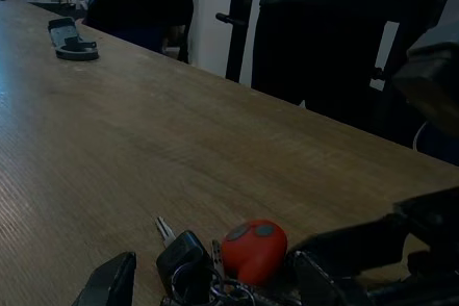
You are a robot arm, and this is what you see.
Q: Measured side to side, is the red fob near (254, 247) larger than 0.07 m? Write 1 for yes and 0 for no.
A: 0
